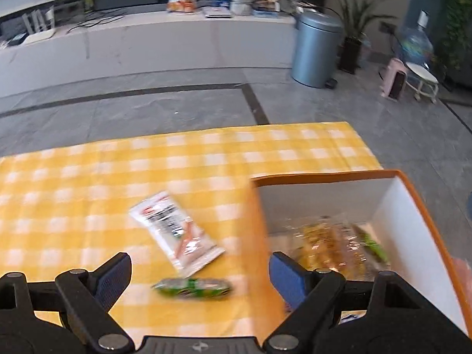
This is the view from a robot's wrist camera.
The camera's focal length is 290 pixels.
between the blue-grey bin at (319, 35) and the white spicy-strip packet, the smaller one irl is the white spicy-strip packet.
From the white spicy-strip packet at (183, 241), the spot where the blue-grey bin at (319, 35) is lies, in the camera's frame, 24.2 inches to the right, 33.1 inches up and 34.2 inches forward.
